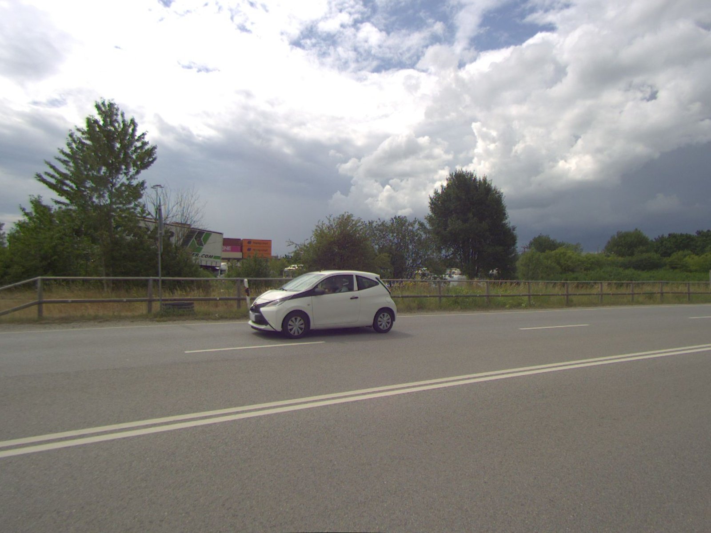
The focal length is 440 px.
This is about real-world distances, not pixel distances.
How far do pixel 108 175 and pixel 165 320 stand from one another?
13.3 m

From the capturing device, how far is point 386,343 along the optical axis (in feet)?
28.3

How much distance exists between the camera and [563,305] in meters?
19.0

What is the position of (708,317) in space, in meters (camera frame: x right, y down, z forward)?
(12.02, 1.67, 15.44)

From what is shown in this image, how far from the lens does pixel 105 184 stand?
20.5 m

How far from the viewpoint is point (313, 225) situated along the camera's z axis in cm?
2616

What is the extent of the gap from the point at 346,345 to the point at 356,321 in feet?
6.47

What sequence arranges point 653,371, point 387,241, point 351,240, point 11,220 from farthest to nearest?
1. point 387,241
2. point 351,240
3. point 11,220
4. point 653,371

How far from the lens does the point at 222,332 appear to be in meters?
9.37

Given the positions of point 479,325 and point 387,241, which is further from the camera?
point 387,241

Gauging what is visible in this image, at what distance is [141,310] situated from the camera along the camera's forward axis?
476 inches

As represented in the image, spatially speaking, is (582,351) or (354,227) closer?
(582,351)

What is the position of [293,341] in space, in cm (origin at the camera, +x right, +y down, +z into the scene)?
(-124, 143, 863)

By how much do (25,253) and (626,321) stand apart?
27.4 meters

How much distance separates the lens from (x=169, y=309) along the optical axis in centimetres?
1178

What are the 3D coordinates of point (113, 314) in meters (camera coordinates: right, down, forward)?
(-6.24, 1.20, 11.06)

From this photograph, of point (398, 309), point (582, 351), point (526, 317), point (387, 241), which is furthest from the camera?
point (387, 241)

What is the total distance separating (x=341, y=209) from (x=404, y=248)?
241 inches

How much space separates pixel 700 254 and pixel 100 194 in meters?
84.7

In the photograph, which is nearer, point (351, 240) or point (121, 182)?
point (121, 182)

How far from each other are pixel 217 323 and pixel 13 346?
13.8 feet

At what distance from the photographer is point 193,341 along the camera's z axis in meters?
8.43

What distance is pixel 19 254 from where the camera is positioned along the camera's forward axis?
20.9 metres
